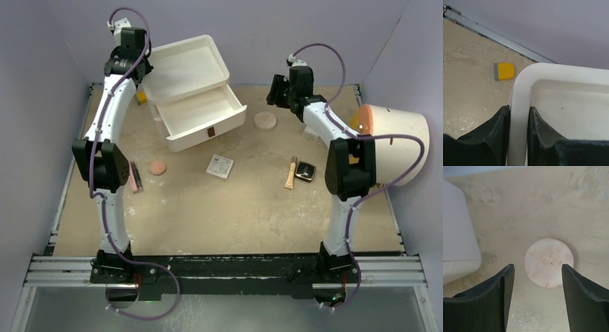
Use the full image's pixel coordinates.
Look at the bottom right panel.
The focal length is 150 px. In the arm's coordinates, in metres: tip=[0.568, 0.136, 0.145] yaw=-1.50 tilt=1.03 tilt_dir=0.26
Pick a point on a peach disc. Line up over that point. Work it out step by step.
Peach disc: pixel (549, 261)
Where the gripper would land: (557, 267)
Gap right in the image ≈ -0.014 m
Gap up in the image ≈ 0.009 m
Image right, in the arm's axes = (cos(yaw), sin(yaw)) = (cos(-1.50), sin(-1.50)) = (0.071, -0.997)
Image up, in the arm's axes = (-sin(yaw), cos(yaw)) = (0.997, 0.071)
Move = gap right * image right + gap up * image up = -0.014 * (0.071, -0.997) + 0.009 * (0.997, 0.071) = (0.008, 0.015) m
Target = tip + move = (0.568, 0.136) + (0.008, 0.015) = (0.576, 0.151) m
Distance to move = sqrt(0.008^2 + 0.015^2) = 0.017 m
Lined up before moving (within 0.02 m)? 0.017 < 0.02, so yes
